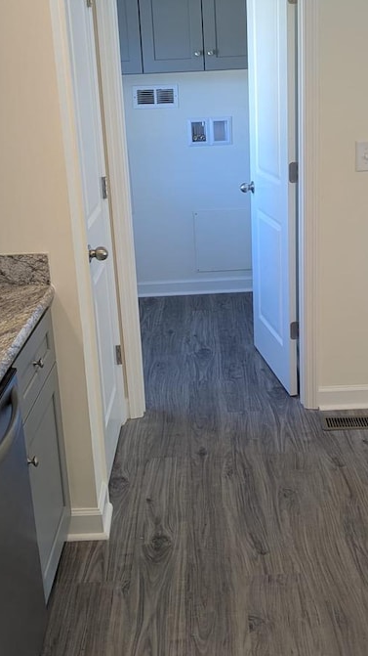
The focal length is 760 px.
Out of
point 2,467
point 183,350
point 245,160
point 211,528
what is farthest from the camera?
point 245,160

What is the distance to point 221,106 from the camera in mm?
5329

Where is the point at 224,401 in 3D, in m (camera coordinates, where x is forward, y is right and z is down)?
(3.75, 0.20, 0.36)

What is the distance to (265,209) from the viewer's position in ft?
12.7

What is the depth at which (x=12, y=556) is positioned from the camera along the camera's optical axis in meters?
1.75

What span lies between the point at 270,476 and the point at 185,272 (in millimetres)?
2887

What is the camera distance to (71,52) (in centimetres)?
251

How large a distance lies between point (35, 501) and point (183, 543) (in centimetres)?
72

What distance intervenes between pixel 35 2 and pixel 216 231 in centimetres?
352

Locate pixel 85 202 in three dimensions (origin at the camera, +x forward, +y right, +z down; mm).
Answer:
(2663, -344, -438)

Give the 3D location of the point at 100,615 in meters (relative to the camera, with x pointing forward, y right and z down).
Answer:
(2.30, -0.25, 0.85)

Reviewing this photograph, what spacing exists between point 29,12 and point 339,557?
192 cm

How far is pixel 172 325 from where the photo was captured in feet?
16.5

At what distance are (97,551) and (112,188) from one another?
1.54 metres

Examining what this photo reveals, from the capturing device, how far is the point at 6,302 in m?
2.23

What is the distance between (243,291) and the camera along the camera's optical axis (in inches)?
225

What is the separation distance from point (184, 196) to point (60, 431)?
10.9 ft

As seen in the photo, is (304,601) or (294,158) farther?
(294,158)

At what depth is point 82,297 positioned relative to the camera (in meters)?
2.48

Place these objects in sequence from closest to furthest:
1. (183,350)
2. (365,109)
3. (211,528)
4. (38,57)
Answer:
(38,57) < (211,528) < (365,109) < (183,350)

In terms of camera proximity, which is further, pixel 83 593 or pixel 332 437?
pixel 332 437

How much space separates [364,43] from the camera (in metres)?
3.14
